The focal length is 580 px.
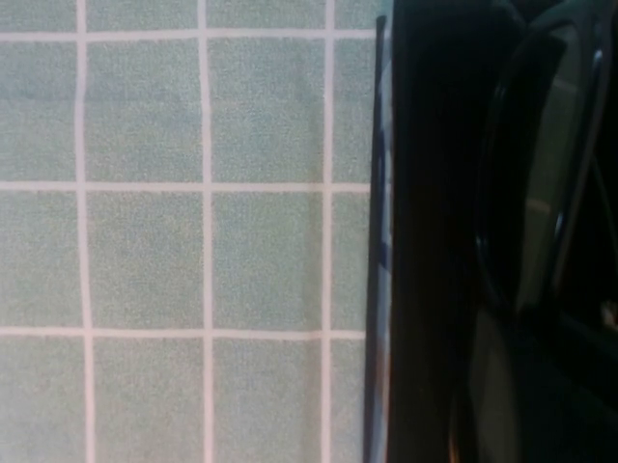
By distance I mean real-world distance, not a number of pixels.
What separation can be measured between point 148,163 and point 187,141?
17mm

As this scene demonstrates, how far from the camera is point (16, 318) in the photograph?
22.1cm

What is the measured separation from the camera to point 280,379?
0.222m

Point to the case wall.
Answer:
(426, 241)

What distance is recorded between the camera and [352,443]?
219 millimetres

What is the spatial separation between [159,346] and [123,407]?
27 millimetres

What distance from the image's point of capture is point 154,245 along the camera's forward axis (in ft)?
0.718

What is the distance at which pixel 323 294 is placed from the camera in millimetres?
221

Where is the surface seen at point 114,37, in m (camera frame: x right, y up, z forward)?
(-0.070, 0.076, 0.216)

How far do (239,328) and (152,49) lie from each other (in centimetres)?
10.9

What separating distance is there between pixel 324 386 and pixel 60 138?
0.443ft

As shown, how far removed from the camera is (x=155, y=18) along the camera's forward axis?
0.218 metres

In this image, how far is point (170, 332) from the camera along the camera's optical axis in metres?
0.223

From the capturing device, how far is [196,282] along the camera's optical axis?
0.727 ft

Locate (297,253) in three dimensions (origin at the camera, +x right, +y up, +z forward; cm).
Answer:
(-0.4, -0.3, 22.1)
